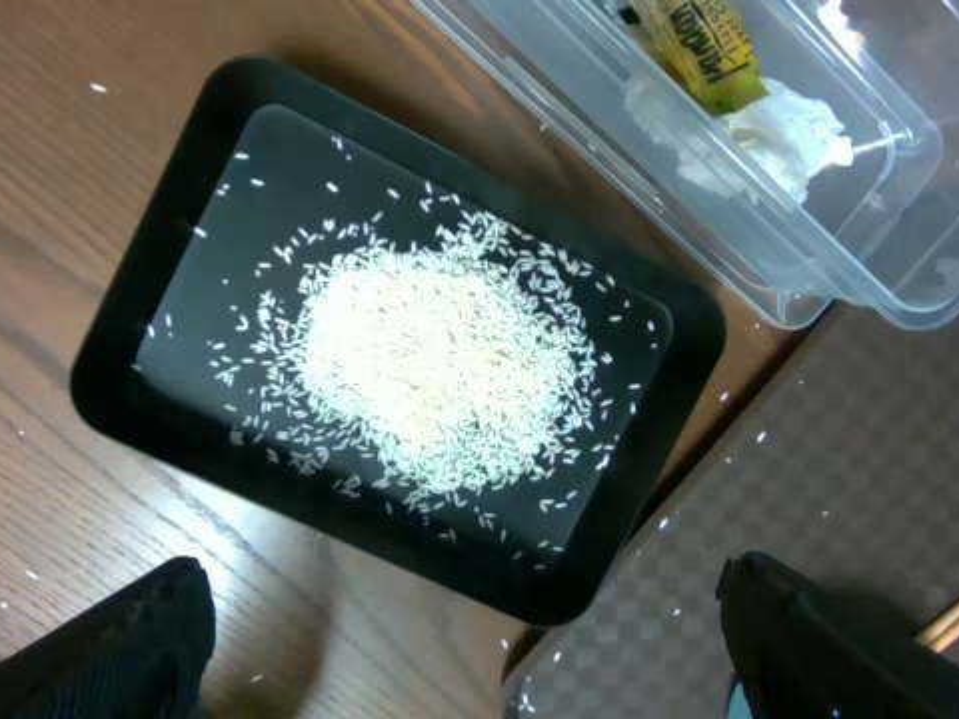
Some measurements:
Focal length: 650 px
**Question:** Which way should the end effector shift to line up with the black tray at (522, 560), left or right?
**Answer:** right

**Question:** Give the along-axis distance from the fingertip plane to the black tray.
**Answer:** about 203 millimeters

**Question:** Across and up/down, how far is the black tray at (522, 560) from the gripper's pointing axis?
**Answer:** right by 34 millimeters, then down by 185 millimeters

